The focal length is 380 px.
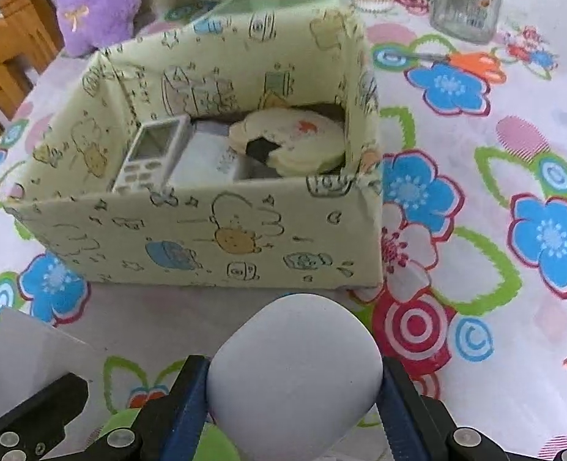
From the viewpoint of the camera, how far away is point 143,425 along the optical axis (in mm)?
78

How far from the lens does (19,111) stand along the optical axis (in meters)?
0.42

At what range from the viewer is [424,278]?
0.728 ft

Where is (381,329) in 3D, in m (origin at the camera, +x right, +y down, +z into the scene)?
(0.057, 0.057, 0.209)

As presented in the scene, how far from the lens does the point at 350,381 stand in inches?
4.00

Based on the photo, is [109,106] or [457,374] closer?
[457,374]

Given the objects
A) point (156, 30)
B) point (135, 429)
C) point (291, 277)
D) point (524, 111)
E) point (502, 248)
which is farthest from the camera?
point (156, 30)

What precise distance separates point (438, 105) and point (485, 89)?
0.07 m

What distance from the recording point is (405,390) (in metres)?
0.09

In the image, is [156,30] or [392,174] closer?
[392,174]

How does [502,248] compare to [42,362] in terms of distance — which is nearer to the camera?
[42,362]

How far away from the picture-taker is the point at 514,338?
192 mm

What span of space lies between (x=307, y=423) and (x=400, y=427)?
0.092ft

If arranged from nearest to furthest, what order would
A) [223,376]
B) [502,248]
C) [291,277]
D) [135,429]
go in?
[135,429] < [223,376] < [291,277] < [502,248]

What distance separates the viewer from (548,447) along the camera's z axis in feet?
0.50

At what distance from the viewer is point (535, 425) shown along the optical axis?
6.38 inches

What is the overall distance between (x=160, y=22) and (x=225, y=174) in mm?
374

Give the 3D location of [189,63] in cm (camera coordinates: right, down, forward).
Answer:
(-6.9, -12.4, 25.3)

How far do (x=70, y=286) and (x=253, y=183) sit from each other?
0.637 ft

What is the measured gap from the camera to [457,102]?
0.30m

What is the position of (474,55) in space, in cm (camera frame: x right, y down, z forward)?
(20.7, -19.9, 34.6)

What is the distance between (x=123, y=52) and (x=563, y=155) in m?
0.37

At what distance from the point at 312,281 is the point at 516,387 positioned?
0.14m
